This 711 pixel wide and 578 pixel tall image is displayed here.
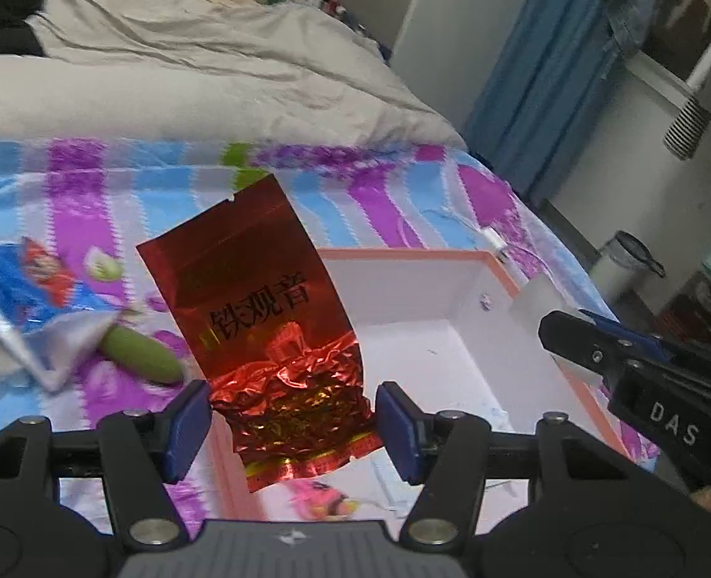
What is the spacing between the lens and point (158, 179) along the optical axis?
0.583 metres

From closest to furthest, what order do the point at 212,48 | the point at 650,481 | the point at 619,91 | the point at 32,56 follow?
the point at 650,481, the point at 32,56, the point at 212,48, the point at 619,91

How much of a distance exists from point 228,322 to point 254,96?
69.3cm

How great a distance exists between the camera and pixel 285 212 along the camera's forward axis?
0.139 metres

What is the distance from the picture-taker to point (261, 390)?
14.7cm

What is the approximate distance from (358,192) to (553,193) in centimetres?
195.1

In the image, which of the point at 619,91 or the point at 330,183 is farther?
the point at 619,91

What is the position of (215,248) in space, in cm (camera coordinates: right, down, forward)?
(-4.3, -1.2, 14.0)

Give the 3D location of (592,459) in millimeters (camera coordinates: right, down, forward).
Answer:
(48, 33, 81)

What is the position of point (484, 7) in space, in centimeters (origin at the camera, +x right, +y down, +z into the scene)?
(64.9, -131.3, 189.2)

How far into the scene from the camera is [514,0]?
6.394ft

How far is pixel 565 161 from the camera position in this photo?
218.8 cm

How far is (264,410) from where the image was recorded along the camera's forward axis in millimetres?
147

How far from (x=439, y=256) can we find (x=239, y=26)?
762mm

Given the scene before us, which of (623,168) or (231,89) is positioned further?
(623,168)

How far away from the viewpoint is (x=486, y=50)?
2.126m

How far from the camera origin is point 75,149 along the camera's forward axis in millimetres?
526

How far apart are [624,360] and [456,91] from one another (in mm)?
2376

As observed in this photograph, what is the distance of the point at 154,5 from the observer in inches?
32.82

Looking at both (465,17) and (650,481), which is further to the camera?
(465,17)

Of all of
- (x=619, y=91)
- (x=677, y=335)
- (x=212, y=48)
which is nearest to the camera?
(x=212, y=48)

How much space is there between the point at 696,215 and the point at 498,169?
3.573 ft

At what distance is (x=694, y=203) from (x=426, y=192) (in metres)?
1.769
